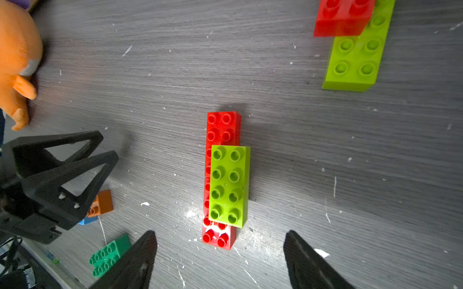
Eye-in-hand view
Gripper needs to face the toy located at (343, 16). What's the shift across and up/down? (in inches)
3.1in to the right, 4.4in up
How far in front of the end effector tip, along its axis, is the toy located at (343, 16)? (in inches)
2.8in
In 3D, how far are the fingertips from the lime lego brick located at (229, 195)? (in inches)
1.6in
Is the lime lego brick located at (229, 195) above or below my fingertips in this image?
above
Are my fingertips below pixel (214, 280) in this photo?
no
